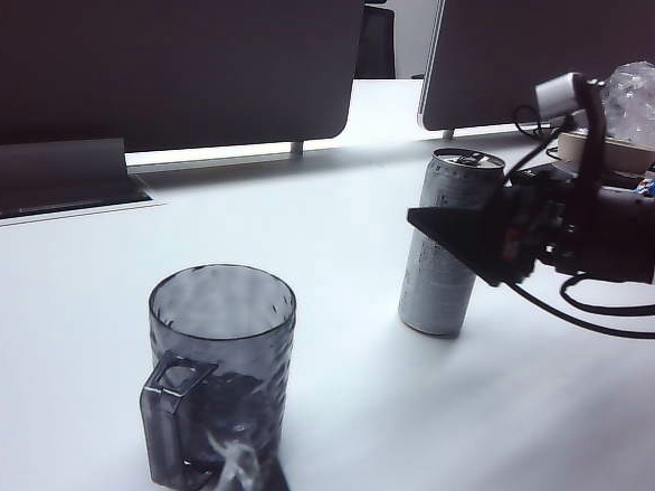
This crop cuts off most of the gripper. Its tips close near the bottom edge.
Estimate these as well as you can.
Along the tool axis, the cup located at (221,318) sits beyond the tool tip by 19.3 centimeters.
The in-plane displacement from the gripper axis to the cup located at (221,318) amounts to 4.5 centimeters to the left and 9.7 centimeters down.
